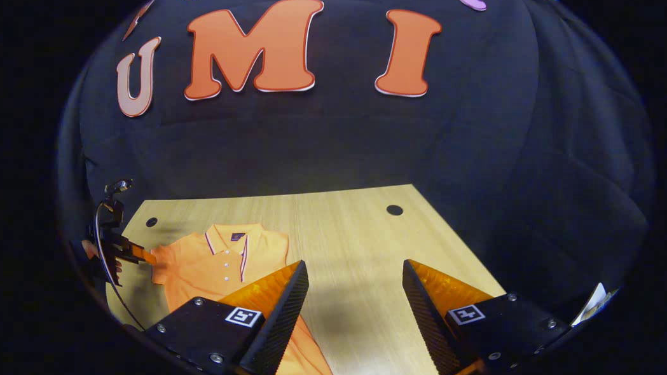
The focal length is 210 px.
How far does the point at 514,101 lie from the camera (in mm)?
413

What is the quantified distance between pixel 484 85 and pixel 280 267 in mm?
825

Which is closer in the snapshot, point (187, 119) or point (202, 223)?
point (187, 119)

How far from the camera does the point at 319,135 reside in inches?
20.82

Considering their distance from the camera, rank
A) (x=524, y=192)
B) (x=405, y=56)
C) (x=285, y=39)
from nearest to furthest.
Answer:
(x=285, y=39) → (x=405, y=56) → (x=524, y=192)

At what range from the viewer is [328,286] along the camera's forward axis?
1.200 feet

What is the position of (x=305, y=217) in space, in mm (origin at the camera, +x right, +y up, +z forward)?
(-79, -95, 565)

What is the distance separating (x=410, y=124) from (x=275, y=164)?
416 millimetres

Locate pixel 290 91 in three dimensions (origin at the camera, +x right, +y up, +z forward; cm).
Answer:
(-10.8, 26.1, 43.8)

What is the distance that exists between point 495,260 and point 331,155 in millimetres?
785

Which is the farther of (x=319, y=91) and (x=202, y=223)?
(x=202, y=223)

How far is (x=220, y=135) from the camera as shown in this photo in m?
0.481

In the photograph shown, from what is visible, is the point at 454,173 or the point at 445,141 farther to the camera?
the point at 454,173

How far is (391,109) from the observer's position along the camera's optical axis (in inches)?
19.65

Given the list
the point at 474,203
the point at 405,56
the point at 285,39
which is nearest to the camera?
the point at 285,39

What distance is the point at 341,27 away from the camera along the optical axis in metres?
0.335

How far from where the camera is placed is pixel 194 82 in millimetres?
365

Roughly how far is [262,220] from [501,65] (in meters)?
0.957

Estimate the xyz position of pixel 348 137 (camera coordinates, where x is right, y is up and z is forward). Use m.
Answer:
(0.039, 0.156, 0.545)

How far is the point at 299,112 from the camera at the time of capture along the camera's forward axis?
477 mm

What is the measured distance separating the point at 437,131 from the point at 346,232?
449mm

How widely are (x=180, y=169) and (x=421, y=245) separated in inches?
29.99

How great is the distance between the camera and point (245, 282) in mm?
351
